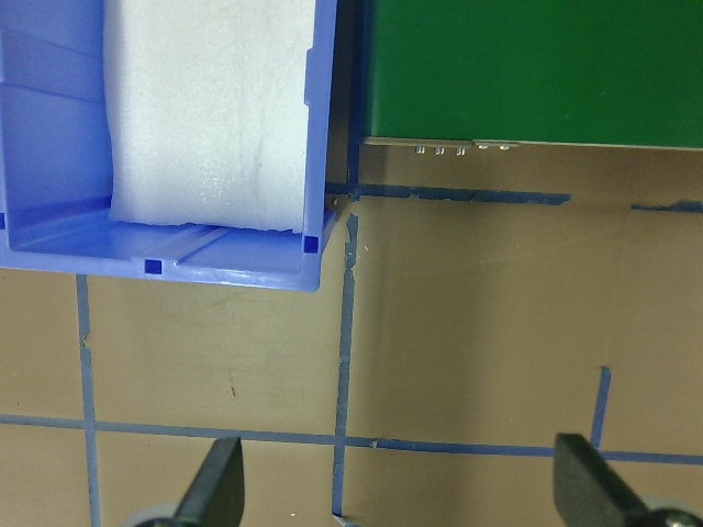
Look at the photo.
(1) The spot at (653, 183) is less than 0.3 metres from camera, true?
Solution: Nope.
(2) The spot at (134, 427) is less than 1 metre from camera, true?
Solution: Yep.
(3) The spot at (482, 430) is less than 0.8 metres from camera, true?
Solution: Yep.
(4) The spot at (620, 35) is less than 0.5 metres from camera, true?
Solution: Yep.
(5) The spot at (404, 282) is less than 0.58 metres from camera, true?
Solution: Yep.
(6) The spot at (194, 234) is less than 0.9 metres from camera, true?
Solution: Yep.
